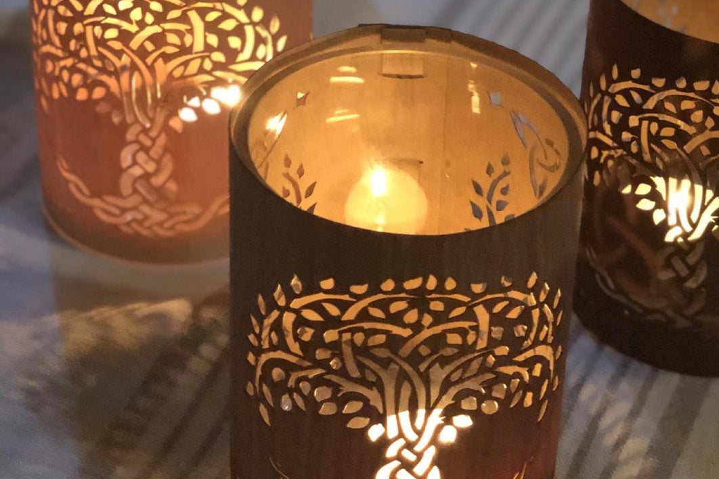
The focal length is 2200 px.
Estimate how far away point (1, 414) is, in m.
0.599
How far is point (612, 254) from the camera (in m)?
0.625
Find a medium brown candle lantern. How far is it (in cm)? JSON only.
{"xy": [399, 300], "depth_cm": 52.3}
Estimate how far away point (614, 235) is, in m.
0.622
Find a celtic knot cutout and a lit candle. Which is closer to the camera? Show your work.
Celtic knot cutout: pixel (405, 388), depth ≈ 53.5 cm
Lit candle: pixel (386, 201), depth ≈ 61.5 cm
Depths: 53.5 < 61.5
Closer to the camera: celtic knot cutout
